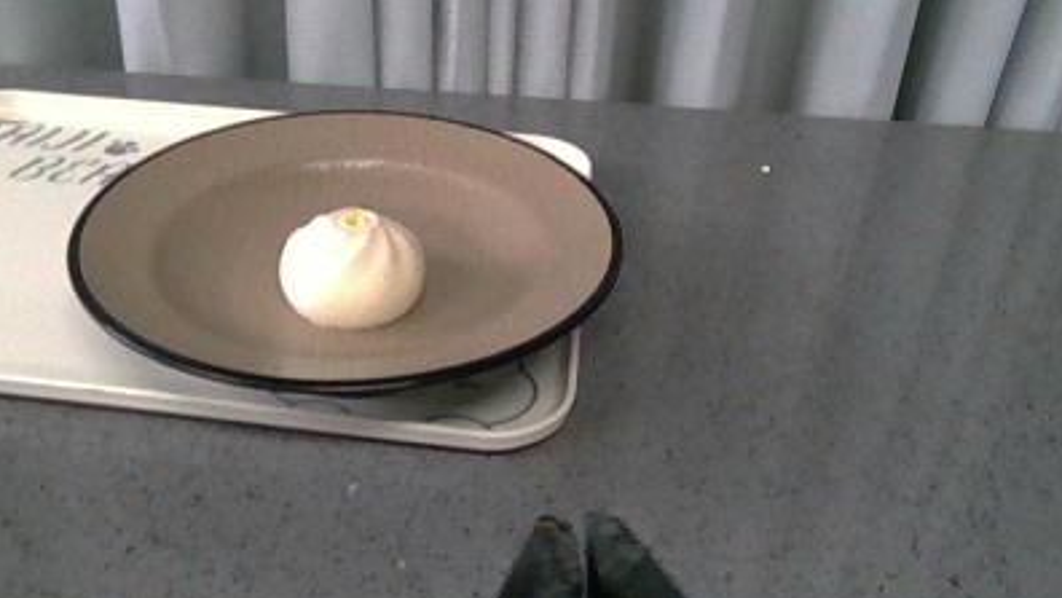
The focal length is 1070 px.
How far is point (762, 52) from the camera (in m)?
0.696
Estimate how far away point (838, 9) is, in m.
0.666
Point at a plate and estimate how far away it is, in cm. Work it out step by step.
Pixel: (181, 240)
Endpoints: (68, 253), (620, 253)
Span in pixels = 620 - 68 = 552 px
Actual span ≈ 21.9 cm
Distance from the camera = focal length × actual span / span in pixels = 1070 × 21.9 / 552 = 42.5 cm
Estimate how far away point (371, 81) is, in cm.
70.3
